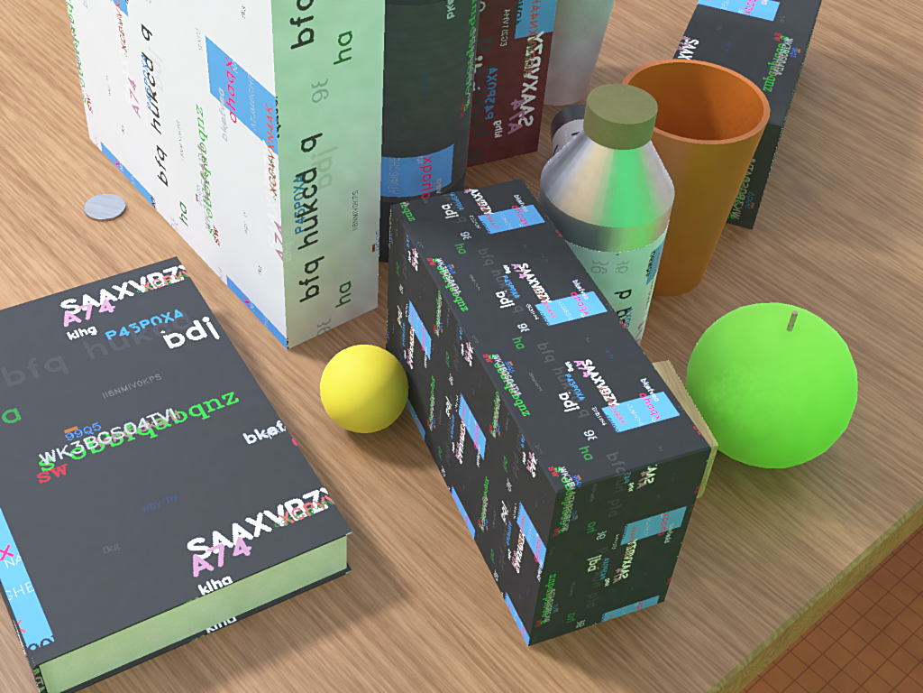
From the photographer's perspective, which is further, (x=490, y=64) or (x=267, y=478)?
(x=490, y=64)

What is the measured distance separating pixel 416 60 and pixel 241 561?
241 millimetres

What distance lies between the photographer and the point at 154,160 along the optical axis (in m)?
0.649

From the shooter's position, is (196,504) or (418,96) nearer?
(196,504)

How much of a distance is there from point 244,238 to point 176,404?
0.094 metres

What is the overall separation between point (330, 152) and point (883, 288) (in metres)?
0.313

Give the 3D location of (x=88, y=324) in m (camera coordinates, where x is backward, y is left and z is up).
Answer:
(-0.575, 0.170, 0.010)

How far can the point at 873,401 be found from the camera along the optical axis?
611mm

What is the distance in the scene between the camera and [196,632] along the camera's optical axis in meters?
0.494

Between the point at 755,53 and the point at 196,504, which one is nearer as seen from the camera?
the point at 196,504

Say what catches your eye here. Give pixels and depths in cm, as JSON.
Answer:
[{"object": "box", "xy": [539, 410], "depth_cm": 45.9}, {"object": "coin", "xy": [105, 207], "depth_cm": 67.4}]

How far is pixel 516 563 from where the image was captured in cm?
48.9

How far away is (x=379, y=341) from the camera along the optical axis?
0.618 m

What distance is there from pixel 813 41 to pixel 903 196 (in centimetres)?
16.9

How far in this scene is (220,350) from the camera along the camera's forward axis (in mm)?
569

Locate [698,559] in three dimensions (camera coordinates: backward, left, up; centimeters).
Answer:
(-53.7, -10.1, -9.1)

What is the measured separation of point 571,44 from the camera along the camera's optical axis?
0.740 m

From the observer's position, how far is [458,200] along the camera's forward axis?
543 millimetres
